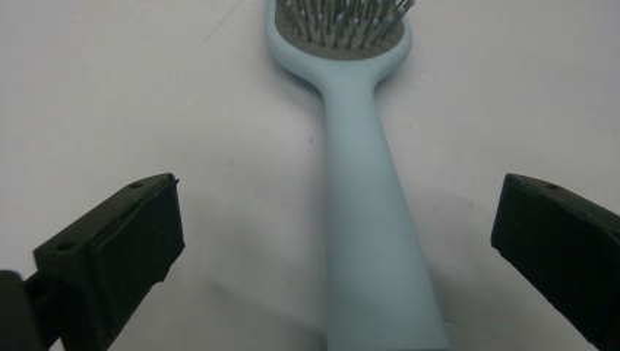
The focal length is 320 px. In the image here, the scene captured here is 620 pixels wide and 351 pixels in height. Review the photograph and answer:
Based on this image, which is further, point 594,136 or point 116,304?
point 594,136

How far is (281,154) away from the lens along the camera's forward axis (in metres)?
0.131

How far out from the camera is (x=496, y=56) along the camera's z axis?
0.559 ft

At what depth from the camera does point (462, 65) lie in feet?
0.543

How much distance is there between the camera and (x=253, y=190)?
0.122 meters

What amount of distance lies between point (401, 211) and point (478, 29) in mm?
144

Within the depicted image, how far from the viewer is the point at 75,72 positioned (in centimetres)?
15.2

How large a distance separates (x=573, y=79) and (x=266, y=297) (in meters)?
0.184

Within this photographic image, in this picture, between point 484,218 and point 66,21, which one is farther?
point 66,21

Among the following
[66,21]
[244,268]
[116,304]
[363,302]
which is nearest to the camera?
[116,304]

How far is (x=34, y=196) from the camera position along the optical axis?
0.384ft

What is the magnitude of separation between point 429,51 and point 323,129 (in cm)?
8.1

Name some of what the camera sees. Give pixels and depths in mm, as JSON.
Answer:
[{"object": "brush handle", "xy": [366, 220], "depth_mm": 95}]

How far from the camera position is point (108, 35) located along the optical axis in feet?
0.551

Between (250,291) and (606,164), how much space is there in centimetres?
15.3

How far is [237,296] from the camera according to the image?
10.1 cm

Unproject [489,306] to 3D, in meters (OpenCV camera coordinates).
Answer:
(0.058, 0.043, 0.103)

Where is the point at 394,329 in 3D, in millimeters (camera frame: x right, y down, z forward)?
(21, 38, 78)
